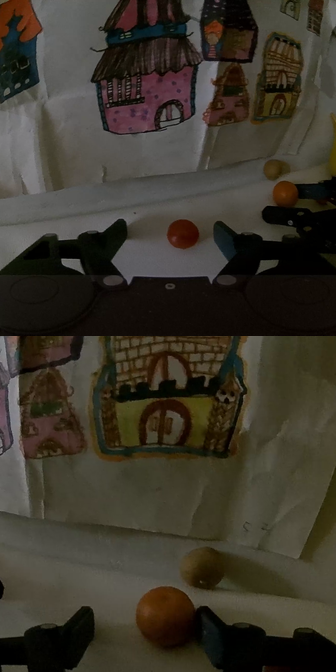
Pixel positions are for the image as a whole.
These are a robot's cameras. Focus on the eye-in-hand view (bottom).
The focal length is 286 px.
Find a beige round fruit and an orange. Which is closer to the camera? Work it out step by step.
Beige round fruit: at (202, 567), depth ≈ 17.5 cm
Orange: at (165, 617), depth ≈ 14.1 cm
Comparison: 14.1 < 17.5
Closer: orange
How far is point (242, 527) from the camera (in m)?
0.167
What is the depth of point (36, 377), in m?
0.141
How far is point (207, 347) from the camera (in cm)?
11.5
